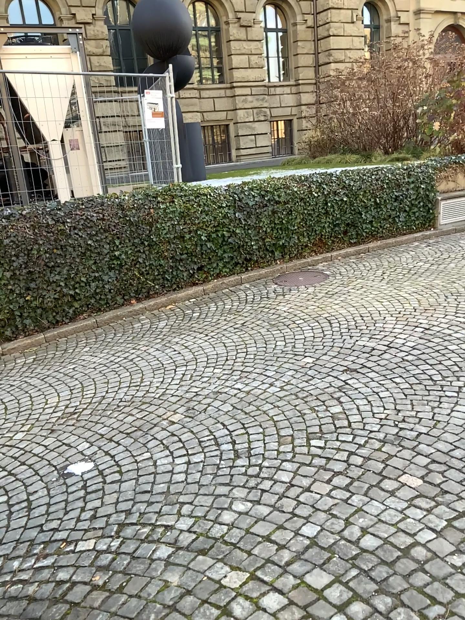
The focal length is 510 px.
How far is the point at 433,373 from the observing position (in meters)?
3.89

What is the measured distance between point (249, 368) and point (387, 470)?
6.17ft

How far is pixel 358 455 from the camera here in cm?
290

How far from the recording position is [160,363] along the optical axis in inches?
191

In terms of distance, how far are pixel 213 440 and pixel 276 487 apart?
0.72 m

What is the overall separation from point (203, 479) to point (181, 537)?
1.64ft

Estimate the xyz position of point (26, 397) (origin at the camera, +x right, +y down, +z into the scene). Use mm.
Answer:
(-1809, 830, 4539)

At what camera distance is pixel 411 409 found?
11.0ft

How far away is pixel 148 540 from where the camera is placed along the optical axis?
2430mm

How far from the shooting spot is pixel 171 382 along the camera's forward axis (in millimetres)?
4391

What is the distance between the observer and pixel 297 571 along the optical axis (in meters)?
2.09

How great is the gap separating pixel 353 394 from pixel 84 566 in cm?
213

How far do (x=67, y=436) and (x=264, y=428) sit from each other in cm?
145

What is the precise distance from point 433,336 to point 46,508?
11.2 feet

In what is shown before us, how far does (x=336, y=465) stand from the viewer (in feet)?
9.28

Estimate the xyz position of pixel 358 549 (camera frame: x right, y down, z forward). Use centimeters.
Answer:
(54, 104, 217)

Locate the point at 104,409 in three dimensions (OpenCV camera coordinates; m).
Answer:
(-1.01, 0.84, 4.08)

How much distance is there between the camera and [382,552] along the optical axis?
214cm
